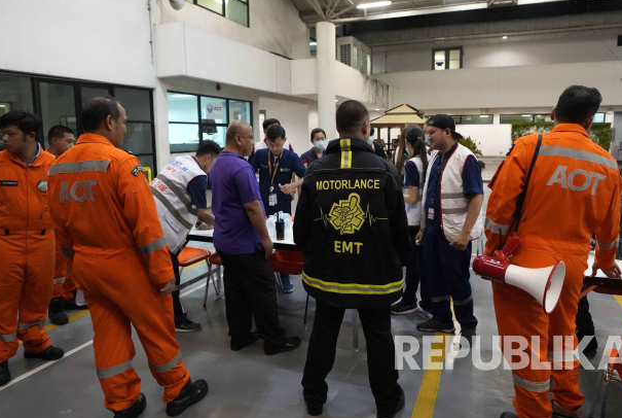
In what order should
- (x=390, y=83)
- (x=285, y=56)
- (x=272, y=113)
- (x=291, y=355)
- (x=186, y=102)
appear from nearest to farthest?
(x=291, y=355) < (x=186, y=102) < (x=285, y=56) < (x=272, y=113) < (x=390, y=83)

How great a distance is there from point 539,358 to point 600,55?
21938mm

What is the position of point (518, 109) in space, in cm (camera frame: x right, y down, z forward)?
(976, -465, 1926)

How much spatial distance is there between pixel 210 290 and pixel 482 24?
19.0 m

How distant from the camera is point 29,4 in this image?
6505 mm

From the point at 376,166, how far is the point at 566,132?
956mm

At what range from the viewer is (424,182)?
12.5ft

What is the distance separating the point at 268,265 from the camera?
3176mm

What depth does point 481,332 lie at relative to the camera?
11.3 ft

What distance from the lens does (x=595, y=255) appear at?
86.9 inches

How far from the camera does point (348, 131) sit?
2.29 metres

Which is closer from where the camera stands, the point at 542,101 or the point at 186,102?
the point at 186,102

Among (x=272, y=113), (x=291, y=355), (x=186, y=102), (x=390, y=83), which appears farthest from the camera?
(x=390, y=83)

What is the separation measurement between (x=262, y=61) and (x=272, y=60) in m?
0.69

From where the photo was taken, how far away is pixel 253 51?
11.5m

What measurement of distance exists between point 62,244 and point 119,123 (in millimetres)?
785

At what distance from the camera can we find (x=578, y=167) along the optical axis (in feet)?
6.38

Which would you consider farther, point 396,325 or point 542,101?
point 542,101

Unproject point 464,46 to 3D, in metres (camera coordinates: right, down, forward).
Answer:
(7.69, -8.09, 20.77)

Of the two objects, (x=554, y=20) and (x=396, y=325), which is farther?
(x=554, y=20)

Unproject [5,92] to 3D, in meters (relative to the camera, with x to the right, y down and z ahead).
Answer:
(-4.51, -1.73, 6.59)

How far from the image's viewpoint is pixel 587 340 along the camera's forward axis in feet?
9.99

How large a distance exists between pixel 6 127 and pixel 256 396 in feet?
8.11
